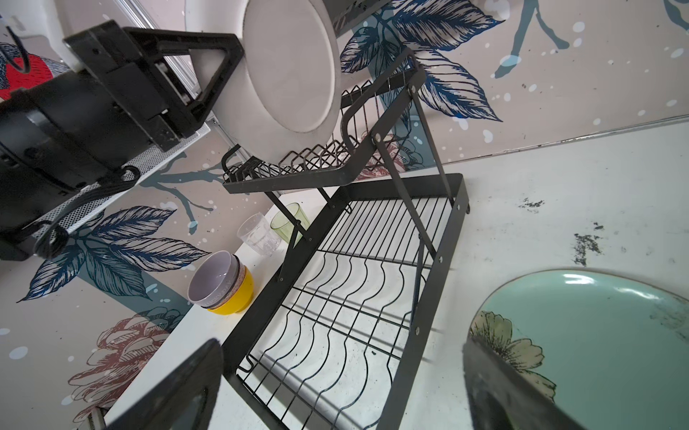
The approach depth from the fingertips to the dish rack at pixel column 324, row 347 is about 179 millimetres.
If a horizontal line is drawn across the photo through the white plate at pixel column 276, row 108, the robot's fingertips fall below it.
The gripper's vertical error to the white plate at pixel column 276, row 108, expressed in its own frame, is 65 millimetres up.
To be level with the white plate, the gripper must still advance 199 millimetres.
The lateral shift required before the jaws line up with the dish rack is 26 millimetres to the left.
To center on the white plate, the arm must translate left.
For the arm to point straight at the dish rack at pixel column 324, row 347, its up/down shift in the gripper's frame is 249 millimetres down.
